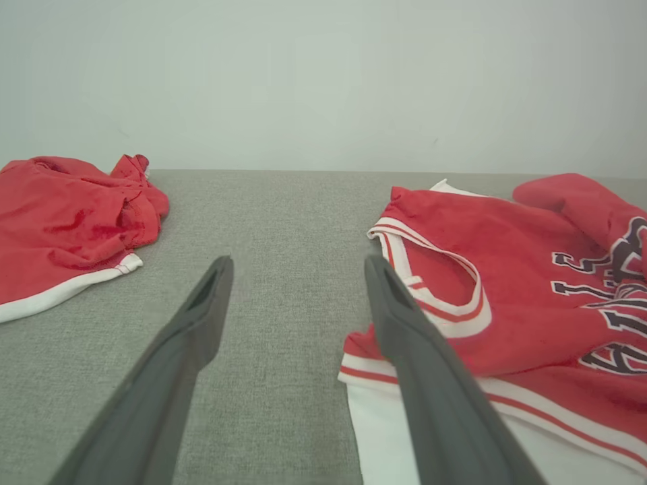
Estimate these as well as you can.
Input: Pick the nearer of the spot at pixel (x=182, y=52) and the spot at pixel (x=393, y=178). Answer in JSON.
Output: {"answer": "spot at pixel (x=393, y=178)"}
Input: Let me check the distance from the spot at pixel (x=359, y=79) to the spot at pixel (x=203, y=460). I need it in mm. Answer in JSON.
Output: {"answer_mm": 583}
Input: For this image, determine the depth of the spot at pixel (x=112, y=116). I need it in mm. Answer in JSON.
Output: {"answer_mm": 561}
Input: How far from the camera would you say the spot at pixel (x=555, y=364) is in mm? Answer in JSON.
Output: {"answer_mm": 193}
